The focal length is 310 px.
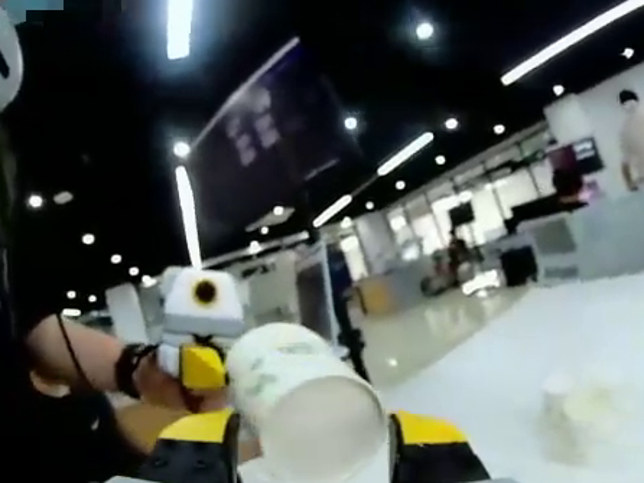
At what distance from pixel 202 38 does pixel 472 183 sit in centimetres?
500.3

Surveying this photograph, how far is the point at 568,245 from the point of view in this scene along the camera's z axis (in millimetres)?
1452

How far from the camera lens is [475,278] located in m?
4.860

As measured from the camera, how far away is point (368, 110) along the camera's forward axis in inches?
144.45

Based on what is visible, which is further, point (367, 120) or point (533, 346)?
point (367, 120)

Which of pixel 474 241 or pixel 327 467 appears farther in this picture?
pixel 474 241

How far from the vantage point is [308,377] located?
0.353 ft

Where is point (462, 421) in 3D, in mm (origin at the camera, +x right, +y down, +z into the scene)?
(251, 304, 426)

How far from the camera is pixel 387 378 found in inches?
105.77

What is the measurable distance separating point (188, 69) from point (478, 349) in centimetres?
267.8

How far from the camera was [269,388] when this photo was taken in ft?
0.367

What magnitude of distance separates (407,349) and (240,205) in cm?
307.7

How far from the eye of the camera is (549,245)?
163.5 cm

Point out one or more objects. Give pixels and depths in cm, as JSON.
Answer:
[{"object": "topmost cup", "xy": [299, 398], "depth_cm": 10.4}]

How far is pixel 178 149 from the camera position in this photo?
9.969 feet

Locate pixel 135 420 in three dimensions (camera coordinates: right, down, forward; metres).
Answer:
(-1.080, 0.996, 1.298)

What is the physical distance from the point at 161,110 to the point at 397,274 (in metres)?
4.373

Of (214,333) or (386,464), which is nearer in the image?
(214,333)
